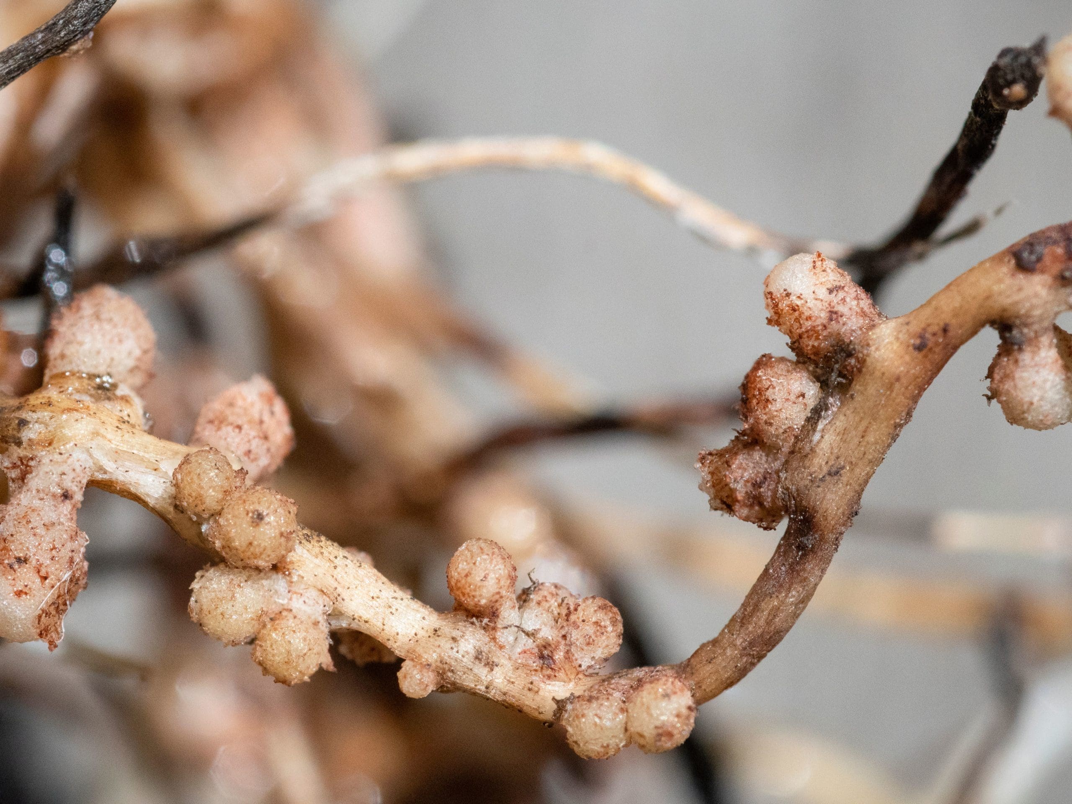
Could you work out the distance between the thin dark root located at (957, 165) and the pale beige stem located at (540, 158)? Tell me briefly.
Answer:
Best guess: 1.3 centimetres.
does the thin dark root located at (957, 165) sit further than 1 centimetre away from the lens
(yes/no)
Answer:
yes
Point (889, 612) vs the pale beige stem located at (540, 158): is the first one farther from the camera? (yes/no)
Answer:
yes
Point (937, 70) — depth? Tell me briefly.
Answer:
Maybe 6.3 centimetres.
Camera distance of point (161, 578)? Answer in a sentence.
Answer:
The camera is 6.0 centimetres from point (161, 578).
